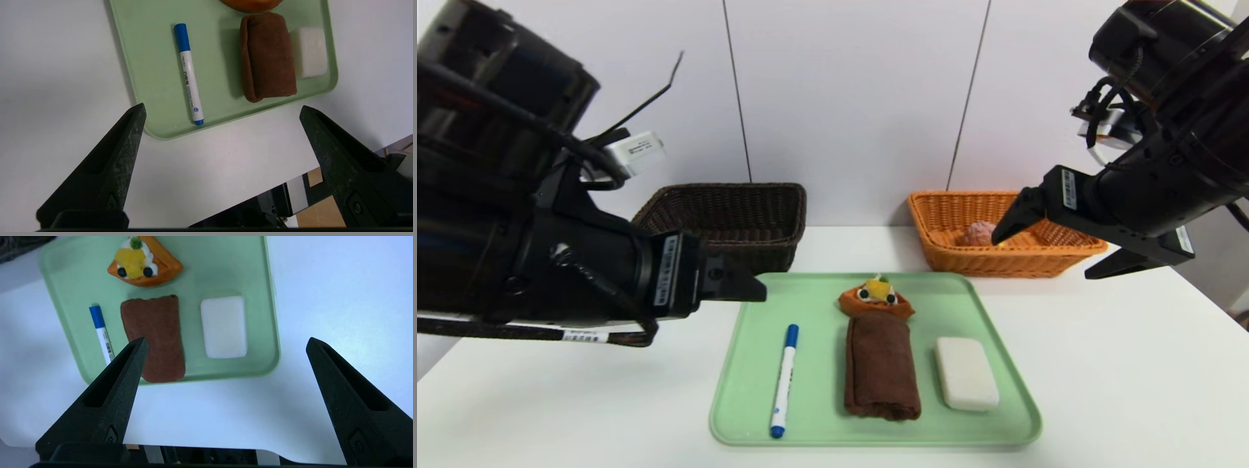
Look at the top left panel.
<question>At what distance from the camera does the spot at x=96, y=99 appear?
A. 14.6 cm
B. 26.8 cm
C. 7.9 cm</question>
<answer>B.</answer>
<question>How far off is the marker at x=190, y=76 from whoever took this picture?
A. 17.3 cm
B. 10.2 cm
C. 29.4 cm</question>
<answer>C.</answer>
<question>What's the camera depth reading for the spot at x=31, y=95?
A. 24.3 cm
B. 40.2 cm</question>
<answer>A.</answer>
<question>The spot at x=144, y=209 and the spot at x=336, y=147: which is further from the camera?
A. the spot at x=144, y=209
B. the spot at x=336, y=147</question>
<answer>A.</answer>
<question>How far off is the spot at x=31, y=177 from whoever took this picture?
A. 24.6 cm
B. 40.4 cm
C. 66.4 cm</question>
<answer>A.</answer>
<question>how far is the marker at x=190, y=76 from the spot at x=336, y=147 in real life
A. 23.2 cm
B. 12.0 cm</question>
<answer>A.</answer>
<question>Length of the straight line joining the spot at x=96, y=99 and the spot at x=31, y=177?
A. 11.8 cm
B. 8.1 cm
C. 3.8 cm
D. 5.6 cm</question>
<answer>A.</answer>
